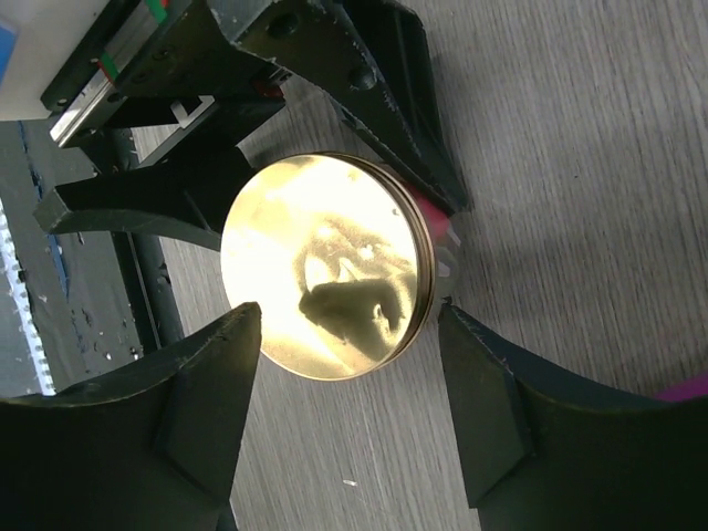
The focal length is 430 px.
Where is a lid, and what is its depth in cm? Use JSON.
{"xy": [322, 266], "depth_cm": 14.9}
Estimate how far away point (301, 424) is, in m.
0.254
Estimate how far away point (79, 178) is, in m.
0.295
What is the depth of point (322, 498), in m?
0.256
